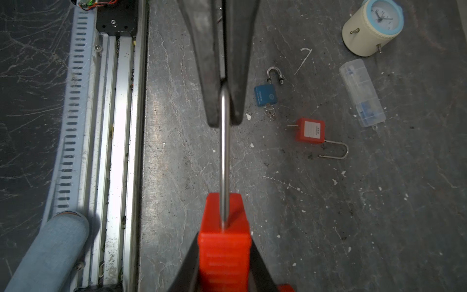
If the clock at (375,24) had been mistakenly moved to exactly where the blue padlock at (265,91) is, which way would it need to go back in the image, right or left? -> right
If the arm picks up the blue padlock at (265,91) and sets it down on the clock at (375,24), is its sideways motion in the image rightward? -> yes
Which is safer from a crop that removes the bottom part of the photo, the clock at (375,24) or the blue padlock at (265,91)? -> the clock
